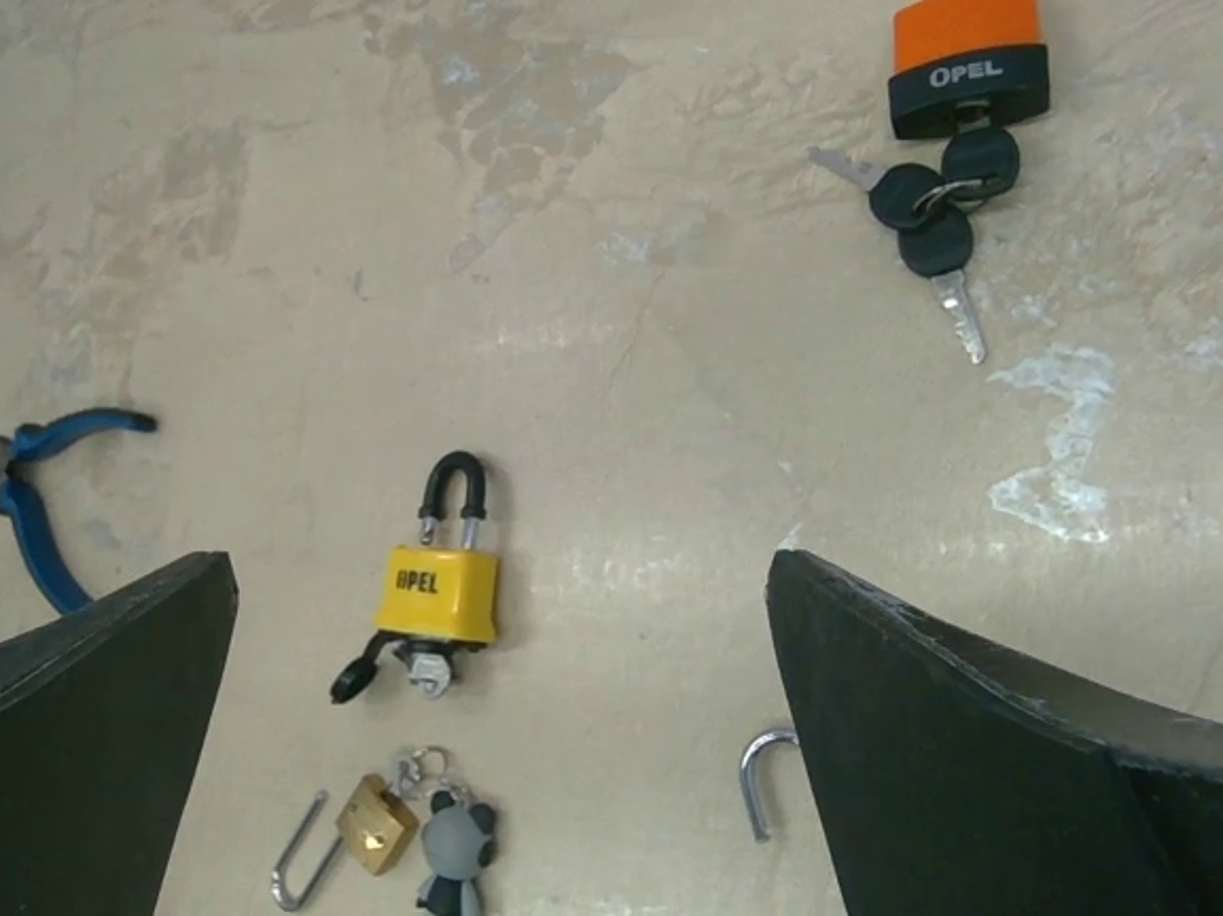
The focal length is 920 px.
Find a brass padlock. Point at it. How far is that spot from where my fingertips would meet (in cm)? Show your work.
Where the fingertips would meet: at (494, 583), depth ≈ 14.8 cm
Brass padlock: at (380, 825), depth ≈ 37.2 cm
Ahead = object depth − fingertip depth = 37.2 − 14.8 = 22.4 cm
Right of the fingertips ≈ -4.9 cm
Down from the fingertips ≈ 13.9 cm
Straight-line distance = √(ahead² + right² + down²) = √(22.4² + (-4.9)² + 13.9²) = 26.8 cm
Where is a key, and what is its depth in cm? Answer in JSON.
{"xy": [897, 185], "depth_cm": 30.2}
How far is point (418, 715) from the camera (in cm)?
38.3
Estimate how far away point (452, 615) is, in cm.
34.7
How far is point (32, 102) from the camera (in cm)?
63.1
